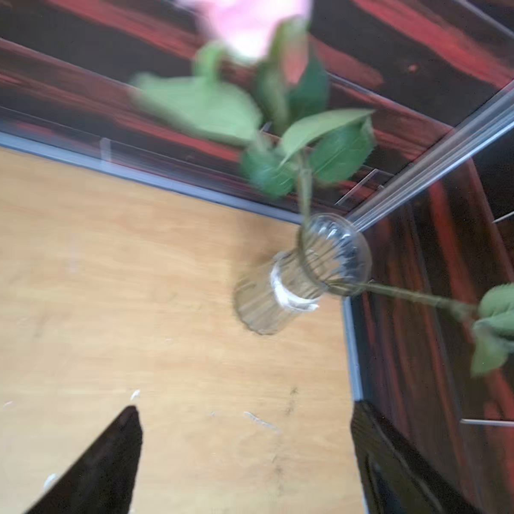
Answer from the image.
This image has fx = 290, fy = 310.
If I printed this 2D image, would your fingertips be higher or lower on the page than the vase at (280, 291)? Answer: lower
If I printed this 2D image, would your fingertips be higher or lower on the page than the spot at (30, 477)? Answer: higher
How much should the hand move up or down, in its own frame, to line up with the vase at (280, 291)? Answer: down 11.8 centimeters
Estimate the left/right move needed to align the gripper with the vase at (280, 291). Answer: right 4.9 centimeters
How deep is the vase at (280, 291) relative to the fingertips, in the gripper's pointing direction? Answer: roughly 25.1 centimeters
